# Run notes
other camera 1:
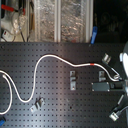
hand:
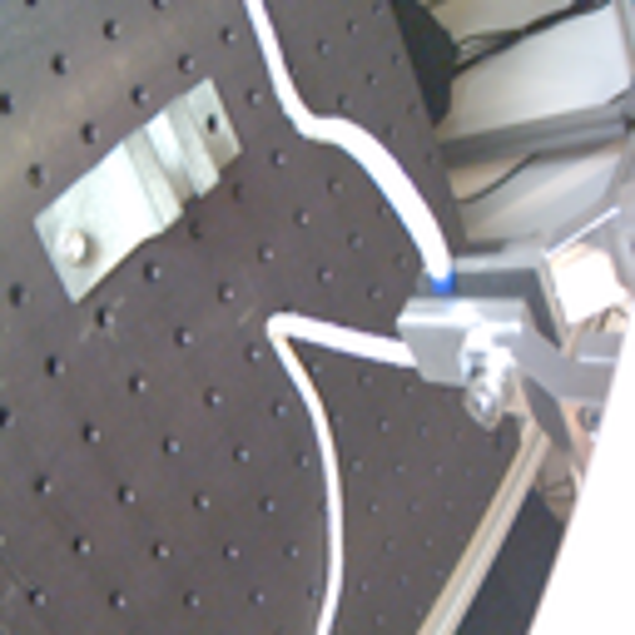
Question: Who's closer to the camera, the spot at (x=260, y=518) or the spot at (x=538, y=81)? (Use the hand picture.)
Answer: spot at (x=260, y=518)

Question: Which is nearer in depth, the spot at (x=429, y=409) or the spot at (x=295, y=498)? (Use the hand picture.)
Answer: spot at (x=295, y=498)

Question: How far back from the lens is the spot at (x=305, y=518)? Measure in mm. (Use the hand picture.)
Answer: 261

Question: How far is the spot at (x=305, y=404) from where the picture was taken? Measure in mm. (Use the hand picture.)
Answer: 259

